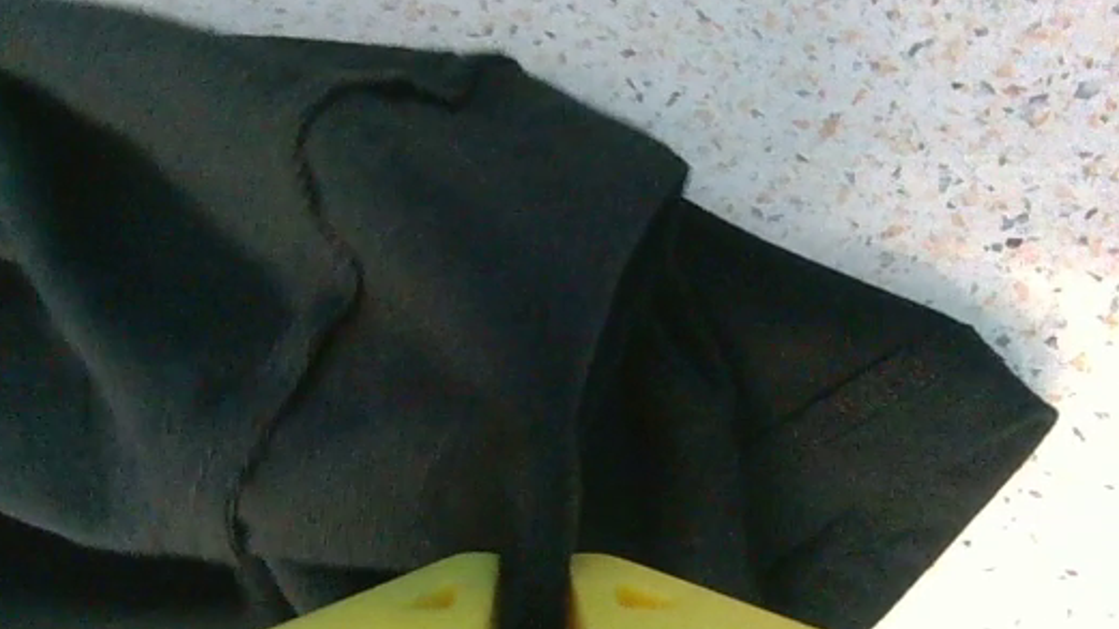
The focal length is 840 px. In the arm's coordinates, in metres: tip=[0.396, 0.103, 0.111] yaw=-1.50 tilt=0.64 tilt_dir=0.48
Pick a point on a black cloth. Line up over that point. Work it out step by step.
Black cloth: pixel (91, 297)
Where the gripper would land: (533, 595)
Gap right in the picture: about -0.086 m
Gap up in the picture: about 0.039 m
Picture right, in the arm's axes = (cos(yaw), sin(yaw)) = (cos(-1.50), sin(-1.50)) = (0.071, -0.997)
Picture up, in the arm's axes = (-sin(yaw), cos(yaw)) = (0.997, 0.071)
Move = gap right * picture right + gap up * picture up = -0.086 * (0.071, -0.997) + 0.039 * (0.997, 0.071) = (0.033, 0.089) m
Goal = tip + move = (0.396, 0.103) + (0.033, 0.089) = (0.429, 0.192) m
Length of the move = sqrt(0.033^2 + 0.089^2) = 0.095 m
Already lined up (within 0.02 m)? 0.095 >= 0.02, so no
